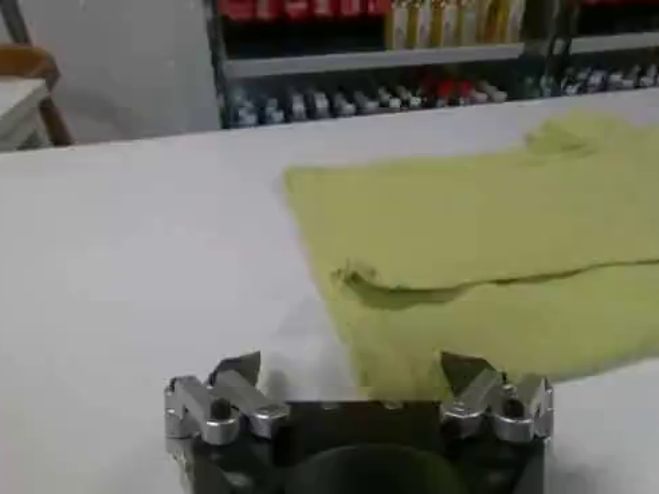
> Which is closer: the surface at (563, 440), the surface at (361, 347)?
the surface at (563, 440)
> If I'm looking through this camera, how far away is the surface at (93, 250), in cm?
roughly 33.3 cm
> From the camera's point of view, is the surface at (15, 404) more than 10 cm away? (yes/no)
yes
> Is the camera more than 200 cm away from the surface at (424, 44)? (yes/no)
no
> Tell me how far it is between the surface at (93, 250) and the surface at (180, 287). Report lengths in cm.
roughly 9.2 cm
> How far do you reckon the surface at (361, 347) is from the surface at (424, 44), in cm?
roughly 122.7 cm
> What distance separates the surface at (15, 404) from the surface at (563, 440), in cm?
roughly 26.5 cm
